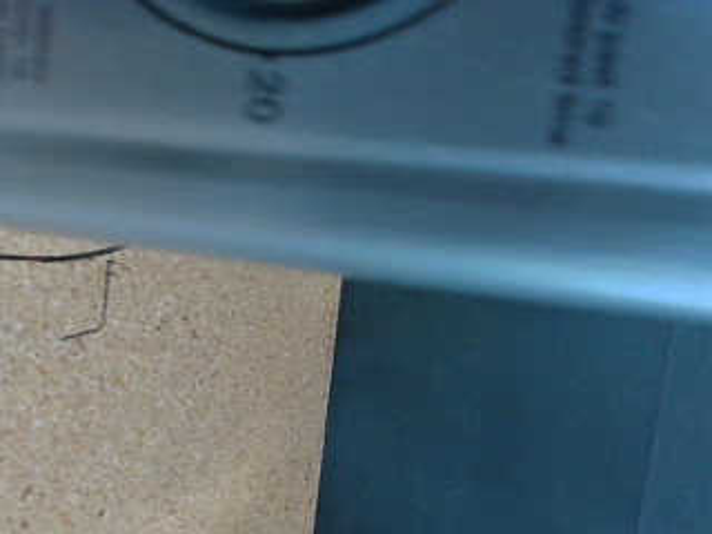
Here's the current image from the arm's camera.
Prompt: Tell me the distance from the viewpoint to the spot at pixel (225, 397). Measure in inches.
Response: It's roughly 12.0 in from the lens.

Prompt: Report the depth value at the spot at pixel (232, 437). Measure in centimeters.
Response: I'd estimate 31.6 cm.

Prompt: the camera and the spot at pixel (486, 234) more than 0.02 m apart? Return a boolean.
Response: True

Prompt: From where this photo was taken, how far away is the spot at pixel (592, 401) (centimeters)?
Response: That's 38.7 cm.

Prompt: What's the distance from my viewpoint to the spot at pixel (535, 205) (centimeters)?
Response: That's 5.2 cm.

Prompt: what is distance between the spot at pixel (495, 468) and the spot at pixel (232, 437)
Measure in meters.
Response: About 0.172 m apart.

